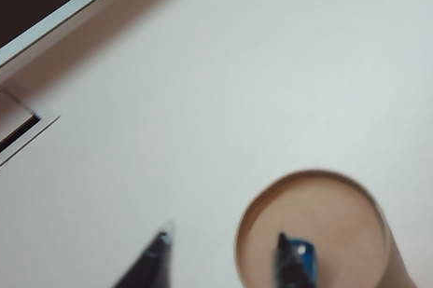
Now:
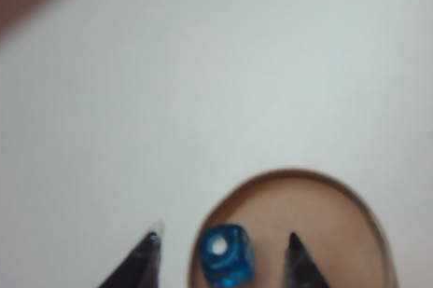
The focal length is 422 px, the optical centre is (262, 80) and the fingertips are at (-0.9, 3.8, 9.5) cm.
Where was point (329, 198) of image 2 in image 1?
[345, 193]
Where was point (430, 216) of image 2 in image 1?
out of view
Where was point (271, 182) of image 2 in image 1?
[298, 181]
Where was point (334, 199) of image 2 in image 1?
[349, 194]
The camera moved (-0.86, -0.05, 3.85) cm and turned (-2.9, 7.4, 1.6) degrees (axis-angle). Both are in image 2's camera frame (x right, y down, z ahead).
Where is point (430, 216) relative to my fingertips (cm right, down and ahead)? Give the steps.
In image 1: out of view, so can't triangulate
Depth by eye ~ 20.1 cm
Right of the camera = (x - centre x) * depth / focal length = (430 - 262) * 20.1 / 422 = 8.0 cm
Down from the camera = (y - centre y) * depth / focal length = (216 - 80) * 20.1 / 422 = 6.5 cm
From the fingertips = (right, down, depth) - fingertips = (8.0, 6.5, 20.1) - (-0.9, 3.8, 9.5) = (8.9, 2.7, 10.6) cm
Between the fingers? no
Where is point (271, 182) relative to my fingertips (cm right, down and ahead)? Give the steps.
In image 1: (298, 181)
Lens distortion: small
Without the rotation = (298, 181) rotated by (2.9, -7.4, -1.6) degrees = (246, 158)
Shift in x = 246 - 271 = -25 px
Pixels from centre = 246 - 262 = -16 px
Depth = (focal length * move right - pixels from centre * move ahead) / shift = (422 * (-0.86) - (-16) * 3.85) / (-25) = (-362.92 - (-61.6)) / (-25) = -301.32 / (-25) = 12.1 cm
Right of the camera = (x - centre x) * depth / focal length = (271 - 262) * 12.1 / 422 = 0.3 cm
Down from the camera = (y - centre y) * depth / focal length = (182 - 80) * 12.1 / 422 = 2.9 cm
From the fingertips = (right, down, depth) - fingertips = (0.3, 2.9, 12.1) - (-0.9, 3.8, 9.5) = (1.2, -0.9, 2.6) cm
Between the fingers? no
